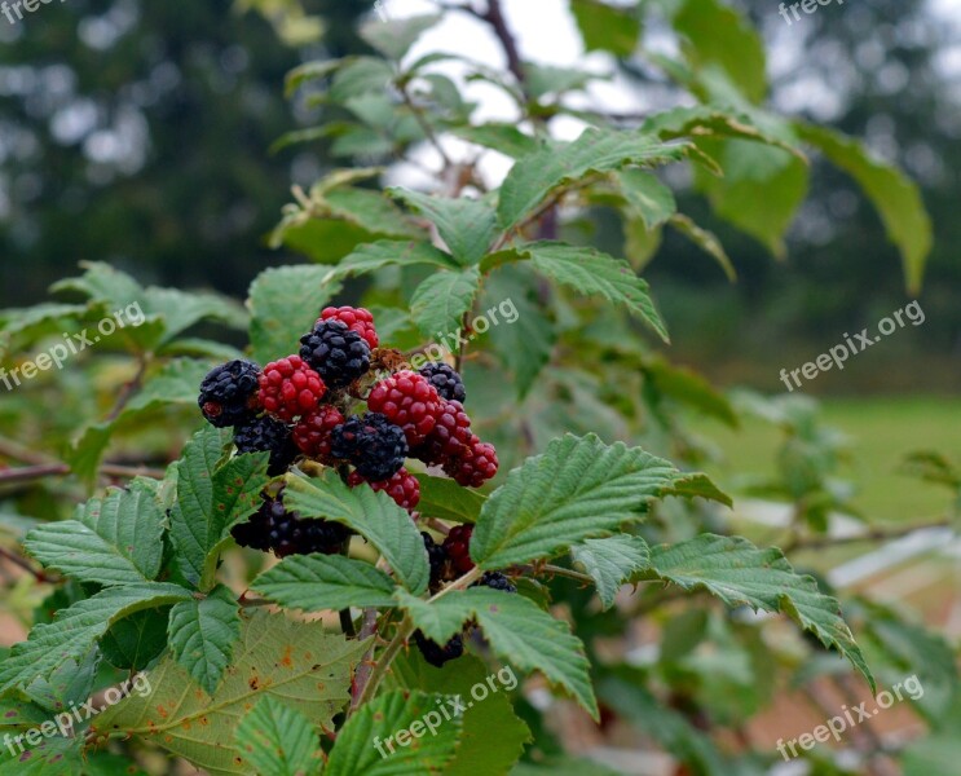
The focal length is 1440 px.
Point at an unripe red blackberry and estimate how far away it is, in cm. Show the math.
Position in the image: (408, 404)
Opposite edges: (382, 380), (432, 428)
Size in the image = √((432 − 382)² + (428 − 380)²) = 69 px
True size ≈ 1.8 cm
Distance from the camera = focal length × true size / size in the image = 1440 × 1.8 / 69 = 37.6 cm
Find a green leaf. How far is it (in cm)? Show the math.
Position in the image: (567, 499)
Opposite edges: (471, 543), (660, 458)
Size in the image = √((660 − 471)² + (543 − 458)²) = 207 px
True size ≈ 5.2 cm
Distance from the camera = focal length × true size / size in the image = 1440 × 5.2 / 207 = 36.2 cm
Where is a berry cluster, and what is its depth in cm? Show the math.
Position in the image: (345, 428)
Opposite edges: (203, 384), (496, 472)
Size in the image = √((496 − 203)² + (472 − 384)²) = 306 px
True size ≈ 8.0 cm
Distance from the camera = focal length × true size / size in the image = 1440 × 8.0 / 306 = 37.6 cm
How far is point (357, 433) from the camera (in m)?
0.365
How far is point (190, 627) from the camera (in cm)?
35.4
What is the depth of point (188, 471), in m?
0.378
